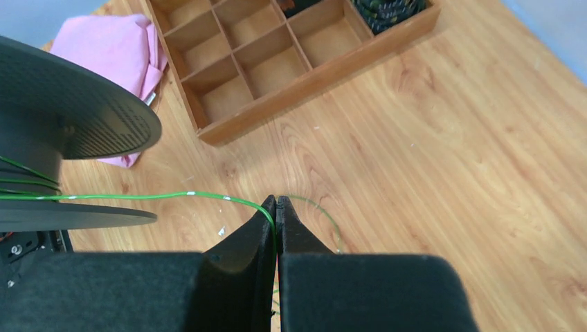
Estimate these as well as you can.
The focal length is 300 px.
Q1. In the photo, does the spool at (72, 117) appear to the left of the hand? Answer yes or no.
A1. yes

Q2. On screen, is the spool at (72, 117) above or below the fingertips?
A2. above

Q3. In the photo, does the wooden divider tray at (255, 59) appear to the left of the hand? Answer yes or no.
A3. yes

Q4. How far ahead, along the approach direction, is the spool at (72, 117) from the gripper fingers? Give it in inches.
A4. 2.0 in

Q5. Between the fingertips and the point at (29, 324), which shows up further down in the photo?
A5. the point at (29, 324)

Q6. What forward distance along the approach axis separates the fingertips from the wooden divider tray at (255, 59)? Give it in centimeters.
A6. 31.5 cm

